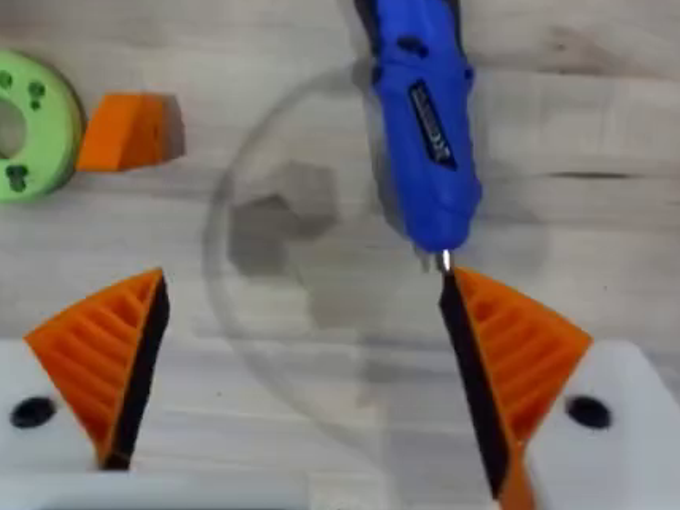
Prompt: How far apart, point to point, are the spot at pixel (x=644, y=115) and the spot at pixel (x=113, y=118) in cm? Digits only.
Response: 30.3

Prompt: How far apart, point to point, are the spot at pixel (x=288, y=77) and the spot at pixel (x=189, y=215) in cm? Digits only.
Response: 10.4

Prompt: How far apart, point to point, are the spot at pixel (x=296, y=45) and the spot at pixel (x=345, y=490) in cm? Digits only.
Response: 29.6

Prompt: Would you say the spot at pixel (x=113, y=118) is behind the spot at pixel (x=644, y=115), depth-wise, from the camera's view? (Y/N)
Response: N

